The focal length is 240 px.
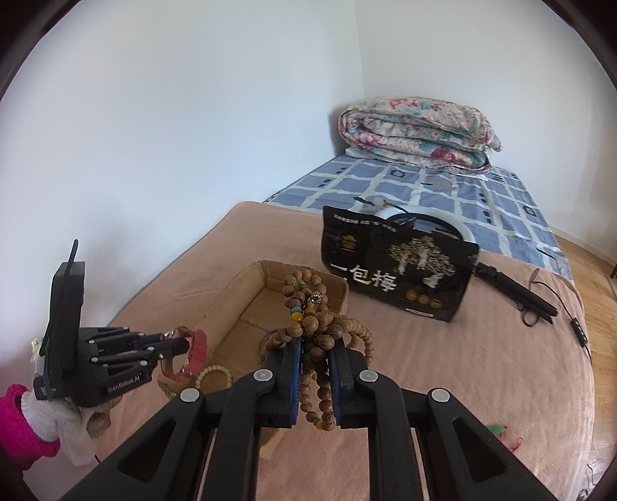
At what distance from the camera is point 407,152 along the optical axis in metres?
0.91

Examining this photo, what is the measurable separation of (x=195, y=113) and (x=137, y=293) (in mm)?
460

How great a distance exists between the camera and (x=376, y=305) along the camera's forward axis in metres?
0.37

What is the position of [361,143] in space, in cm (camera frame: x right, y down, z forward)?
(23.6, -57.2, 97.2)

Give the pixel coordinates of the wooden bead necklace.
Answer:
(308, 308)

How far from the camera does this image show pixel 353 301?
38.4cm

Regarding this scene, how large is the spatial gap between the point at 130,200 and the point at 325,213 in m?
0.41

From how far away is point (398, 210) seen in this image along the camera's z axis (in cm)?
58.2

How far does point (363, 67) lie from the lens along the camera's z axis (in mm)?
1057

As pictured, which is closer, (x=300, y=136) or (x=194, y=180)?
(x=194, y=180)

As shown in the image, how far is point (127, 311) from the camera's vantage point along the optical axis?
409 millimetres

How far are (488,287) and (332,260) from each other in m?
0.31

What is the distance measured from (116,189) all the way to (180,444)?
522mm

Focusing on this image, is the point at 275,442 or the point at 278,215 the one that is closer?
the point at 275,442

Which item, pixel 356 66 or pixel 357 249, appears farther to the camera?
pixel 356 66

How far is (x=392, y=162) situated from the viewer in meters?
0.96

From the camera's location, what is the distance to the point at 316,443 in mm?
223

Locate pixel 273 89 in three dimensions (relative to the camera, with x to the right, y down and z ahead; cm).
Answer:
(-12.0, -59.1, 61.9)
